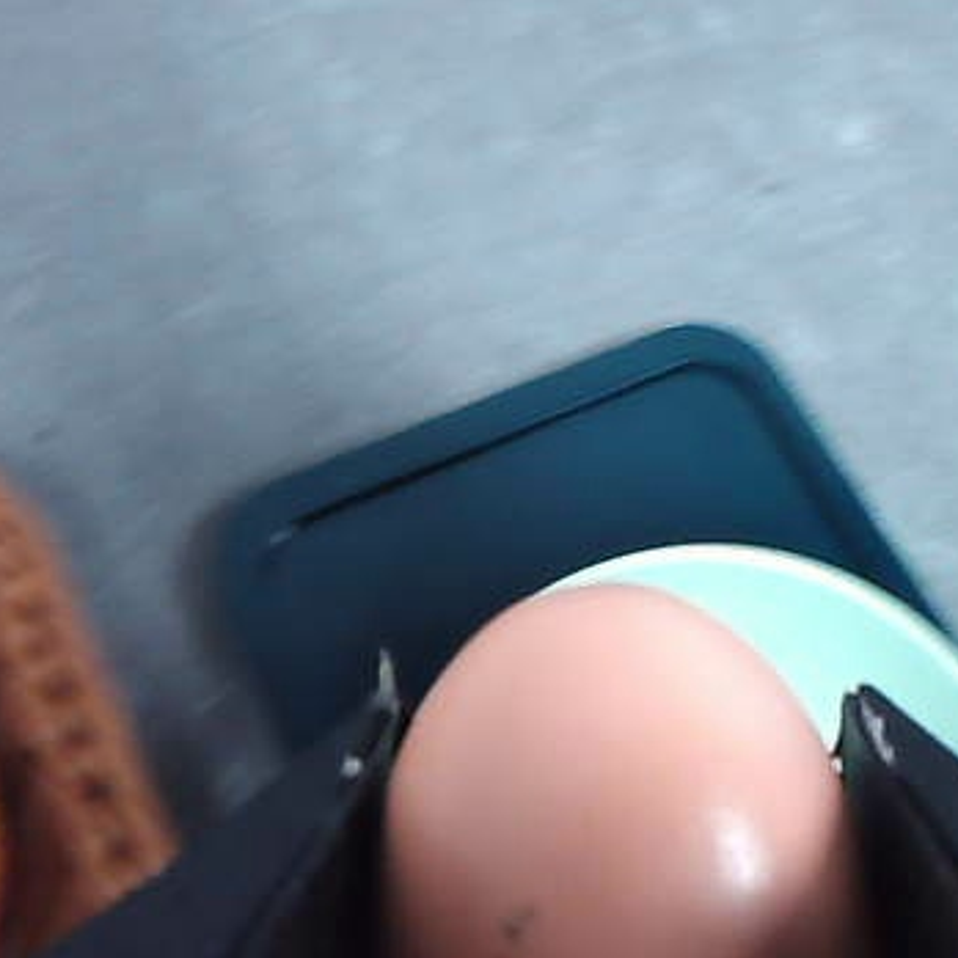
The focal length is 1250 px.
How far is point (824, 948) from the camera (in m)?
0.10
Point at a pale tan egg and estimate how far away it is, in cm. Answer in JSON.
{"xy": [629, 885], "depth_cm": 9.6}
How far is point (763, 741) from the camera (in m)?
0.10
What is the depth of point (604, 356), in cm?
35.6
